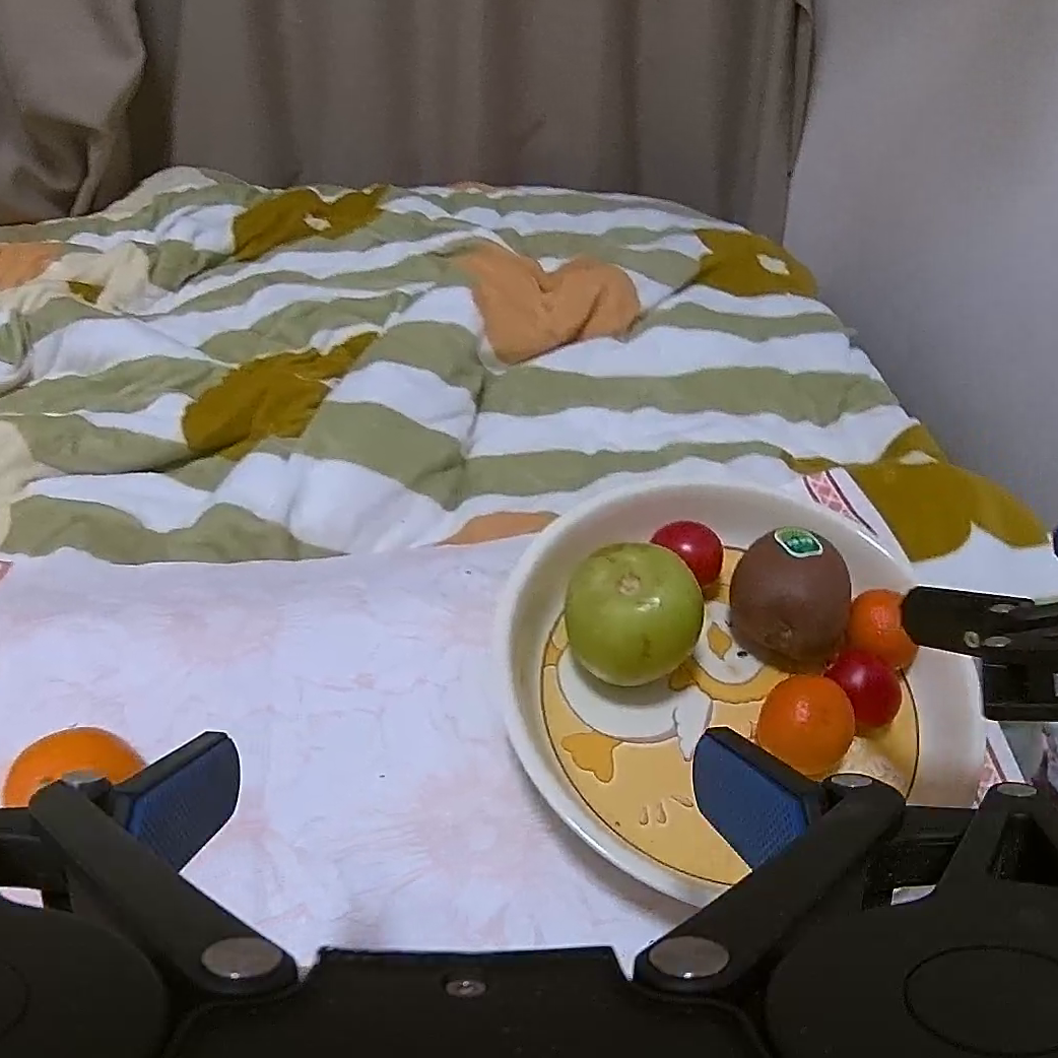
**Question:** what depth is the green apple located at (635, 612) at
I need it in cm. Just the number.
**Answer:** 26.3

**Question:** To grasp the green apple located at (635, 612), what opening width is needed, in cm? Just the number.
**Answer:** 5.2

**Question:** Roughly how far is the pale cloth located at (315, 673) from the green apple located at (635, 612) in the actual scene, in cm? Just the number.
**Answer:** 12.8

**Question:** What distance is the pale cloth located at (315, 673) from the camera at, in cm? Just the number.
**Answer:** 29.9

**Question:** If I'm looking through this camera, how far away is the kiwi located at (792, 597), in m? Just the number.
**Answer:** 0.280

